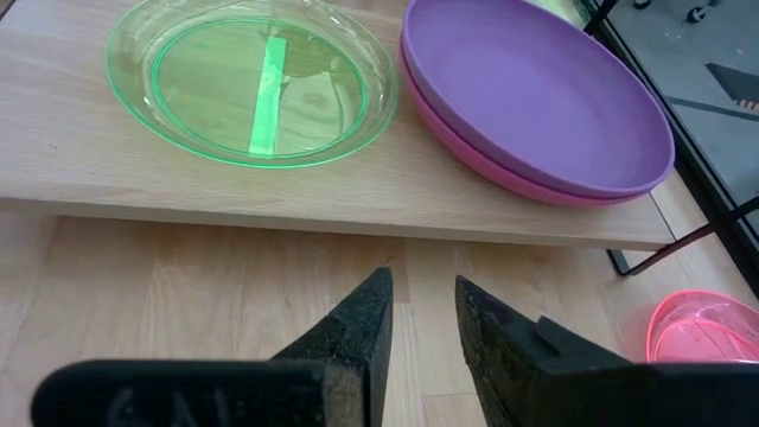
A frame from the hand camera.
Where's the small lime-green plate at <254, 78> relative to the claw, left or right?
left
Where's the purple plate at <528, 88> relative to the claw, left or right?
right
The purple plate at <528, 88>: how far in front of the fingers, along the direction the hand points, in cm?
roughly 20.1 cm
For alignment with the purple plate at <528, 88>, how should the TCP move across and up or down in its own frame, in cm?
right 9.7 cm / up 4.4 cm
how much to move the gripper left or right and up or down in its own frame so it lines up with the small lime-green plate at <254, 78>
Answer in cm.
left 8.5 cm / up 5.2 cm
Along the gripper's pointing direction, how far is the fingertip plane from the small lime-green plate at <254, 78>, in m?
roughly 0.143 m
